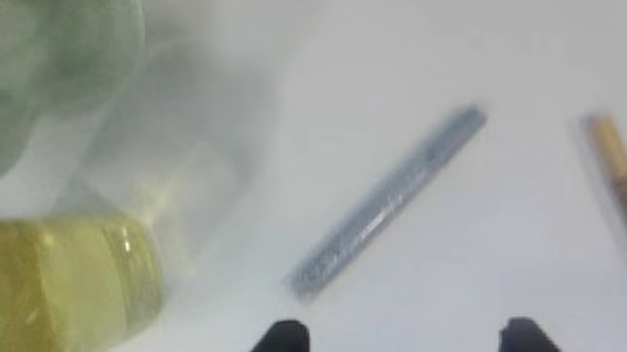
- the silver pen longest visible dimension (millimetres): 129
